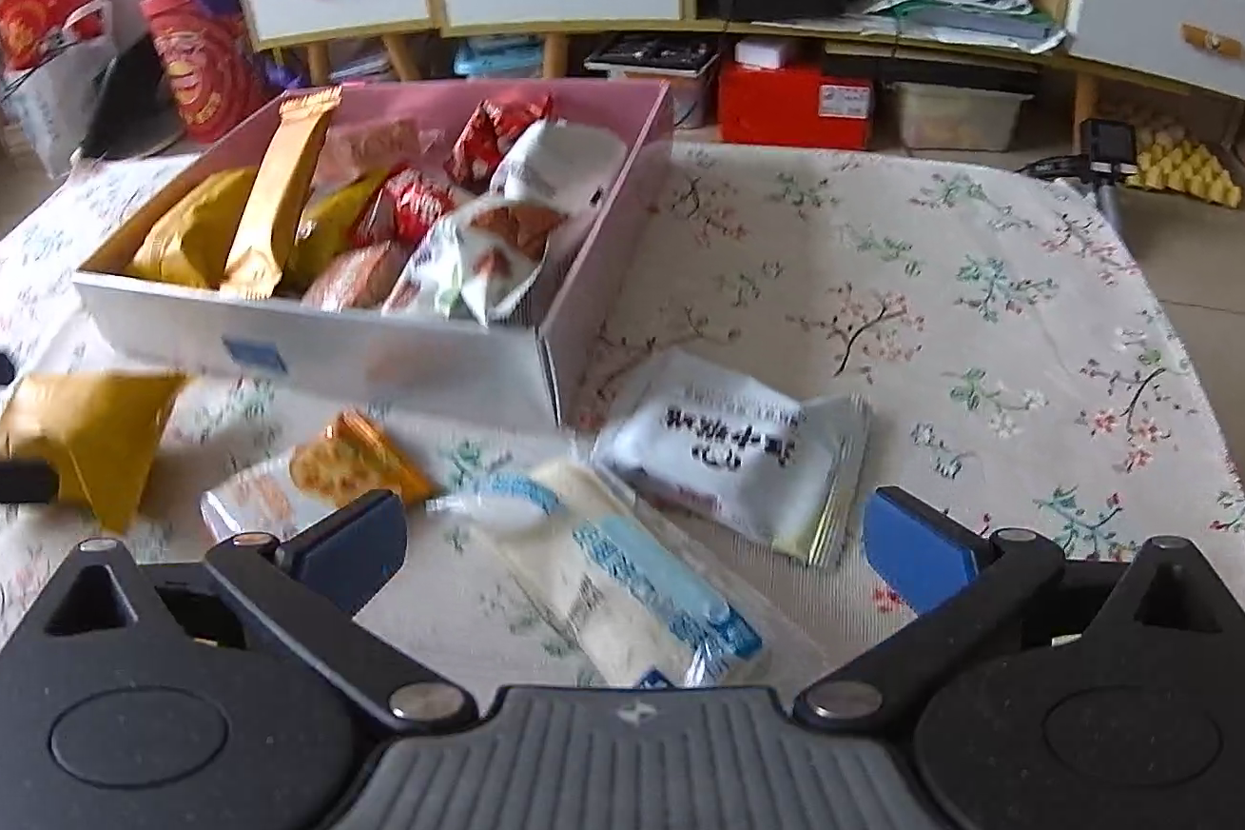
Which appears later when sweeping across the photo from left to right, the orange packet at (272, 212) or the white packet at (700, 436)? the white packet
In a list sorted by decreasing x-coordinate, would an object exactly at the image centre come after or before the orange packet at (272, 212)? before
